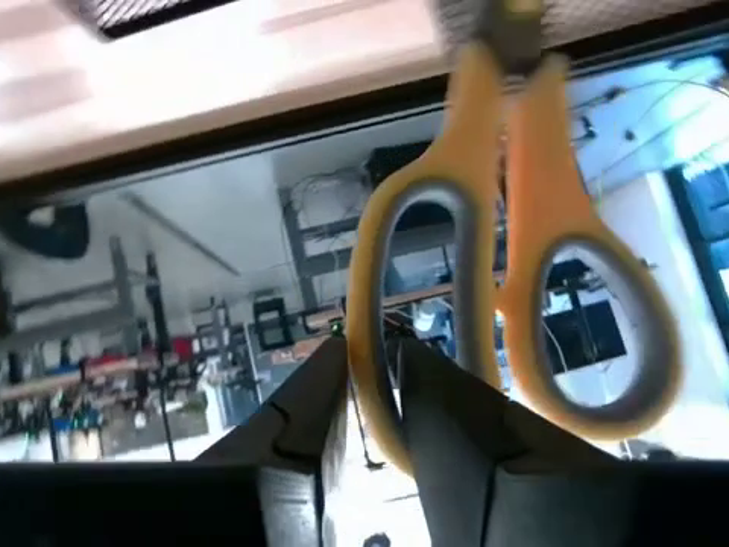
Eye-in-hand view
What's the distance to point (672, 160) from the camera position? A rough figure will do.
About 369 centimetres.
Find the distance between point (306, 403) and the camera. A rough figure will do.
Somewhere near 7 centimetres.
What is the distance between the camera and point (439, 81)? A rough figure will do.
Roughly 35 centimetres.
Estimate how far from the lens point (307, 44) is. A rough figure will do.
Maybe 27 centimetres.
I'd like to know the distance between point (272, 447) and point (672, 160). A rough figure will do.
About 433 centimetres.
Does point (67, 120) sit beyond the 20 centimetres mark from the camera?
yes
